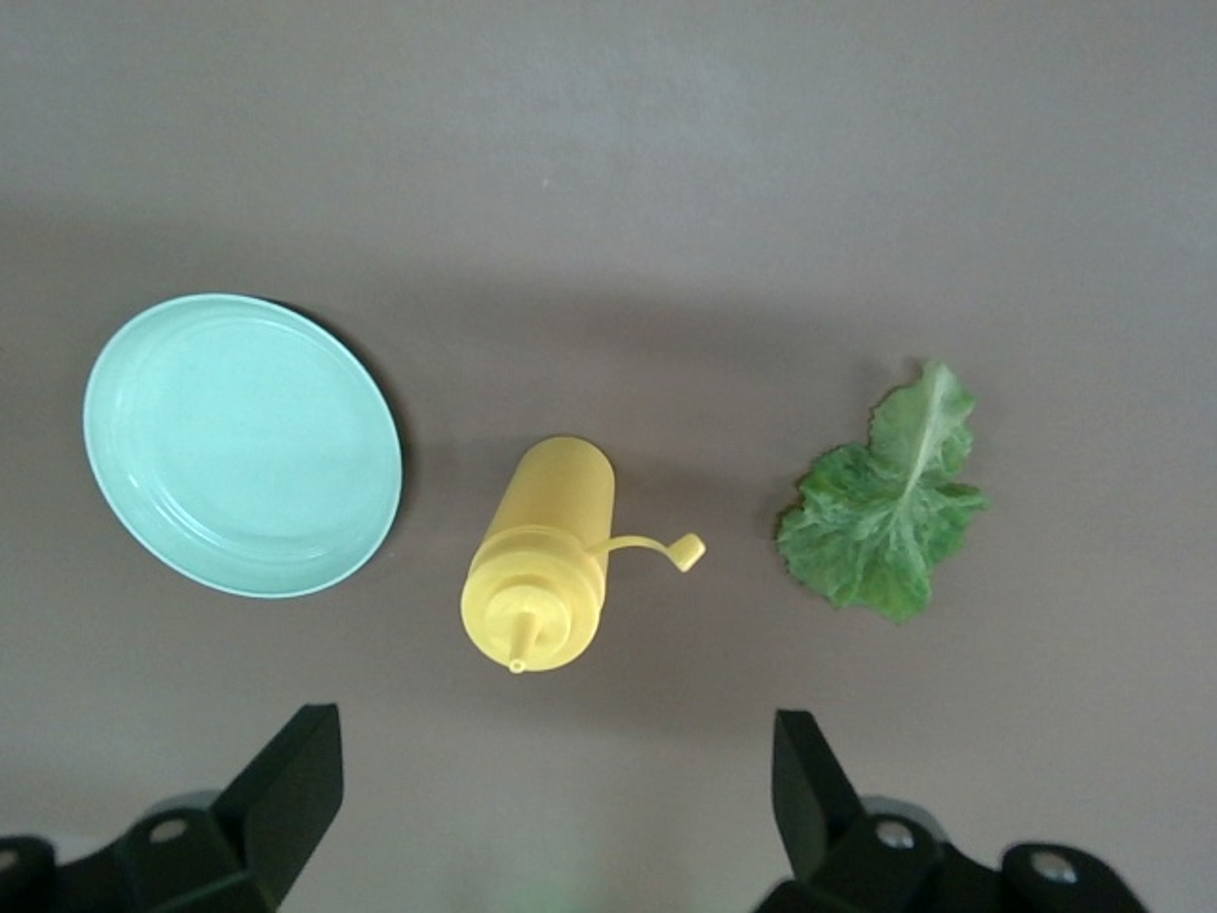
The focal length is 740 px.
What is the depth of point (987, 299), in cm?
43.0
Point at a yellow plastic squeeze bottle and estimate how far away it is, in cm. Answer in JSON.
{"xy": [535, 588], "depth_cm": 31.3}
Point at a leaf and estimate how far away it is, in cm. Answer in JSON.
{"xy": [885, 512], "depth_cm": 45.6}
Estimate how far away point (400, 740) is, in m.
0.552
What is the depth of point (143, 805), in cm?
58.4
